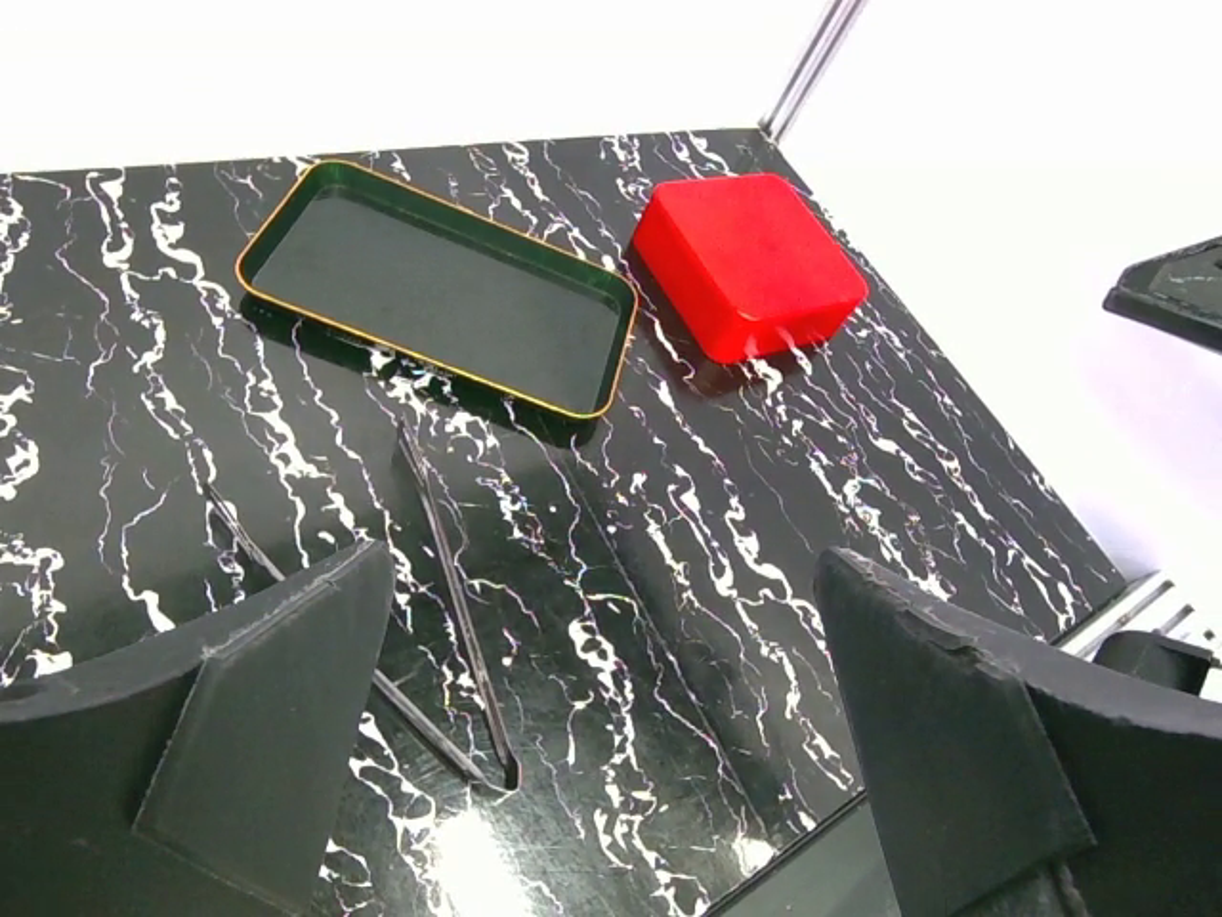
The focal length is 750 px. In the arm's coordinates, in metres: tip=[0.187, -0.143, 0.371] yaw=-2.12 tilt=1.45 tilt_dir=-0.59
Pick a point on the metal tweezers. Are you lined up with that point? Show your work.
Metal tweezers: at (388, 688)
Going straight down, the gripper lands at: (407, 817)
Error right in the image ≈ -0.024 m
Error up in the image ≈ 0.071 m
Image right, in the arm's axes = (cos(yaw), sin(yaw)) = (cos(-2.12), sin(-2.12)) = (-0.522, -0.853)
Image up, in the arm's axes = (-sin(yaw), cos(yaw)) = (0.853, -0.522)
Move = error right × image right + error up × image up = -0.024 × (-0.522, -0.853) + 0.071 × (0.853, -0.522) = (0.073, -0.017) m
New position = tip + move = (0.187, -0.143) + (0.073, -0.017) = (0.260, -0.160) m
Distance to move = √(0.073² + (-0.017)²) = 0.075 m
Lined up (within 0.02 m)? 0.075 ≥ 0.02, so no
